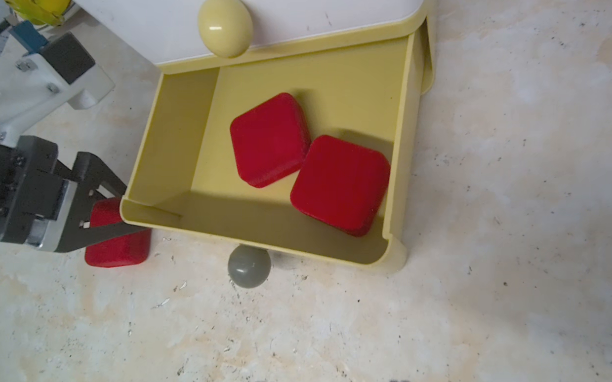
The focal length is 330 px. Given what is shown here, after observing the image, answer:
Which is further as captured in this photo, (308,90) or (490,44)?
(308,90)

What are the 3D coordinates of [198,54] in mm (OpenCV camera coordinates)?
(-72, -87, 236)

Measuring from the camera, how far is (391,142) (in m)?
0.233

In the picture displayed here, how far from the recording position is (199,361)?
0.263 meters

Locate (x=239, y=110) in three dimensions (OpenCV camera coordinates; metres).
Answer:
(-0.057, -0.065, 0.300)

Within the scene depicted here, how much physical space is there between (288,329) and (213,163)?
147 millimetres

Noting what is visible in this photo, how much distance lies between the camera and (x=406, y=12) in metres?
0.173

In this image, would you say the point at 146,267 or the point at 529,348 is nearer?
the point at 529,348

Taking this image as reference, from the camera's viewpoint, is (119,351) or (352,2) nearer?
(352,2)

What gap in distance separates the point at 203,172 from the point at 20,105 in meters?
0.128

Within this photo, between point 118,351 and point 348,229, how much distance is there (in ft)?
0.779

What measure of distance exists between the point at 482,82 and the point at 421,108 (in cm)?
4.3

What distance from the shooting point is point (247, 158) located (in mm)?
258

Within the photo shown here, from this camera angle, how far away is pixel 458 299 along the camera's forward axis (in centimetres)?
19.4

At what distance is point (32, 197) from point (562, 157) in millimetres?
329

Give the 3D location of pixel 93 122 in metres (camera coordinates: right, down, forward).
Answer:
(-0.241, -0.073, 0.402)

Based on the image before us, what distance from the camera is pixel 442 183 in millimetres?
216

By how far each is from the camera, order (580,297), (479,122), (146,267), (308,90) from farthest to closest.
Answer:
1. (146,267)
2. (308,90)
3. (479,122)
4. (580,297)

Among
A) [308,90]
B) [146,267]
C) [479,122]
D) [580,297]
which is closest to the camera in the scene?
[580,297]

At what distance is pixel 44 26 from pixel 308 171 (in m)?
0.477

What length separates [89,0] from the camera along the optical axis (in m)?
0.206

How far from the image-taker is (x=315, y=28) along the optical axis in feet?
0.626

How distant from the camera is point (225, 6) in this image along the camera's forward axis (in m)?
0.175
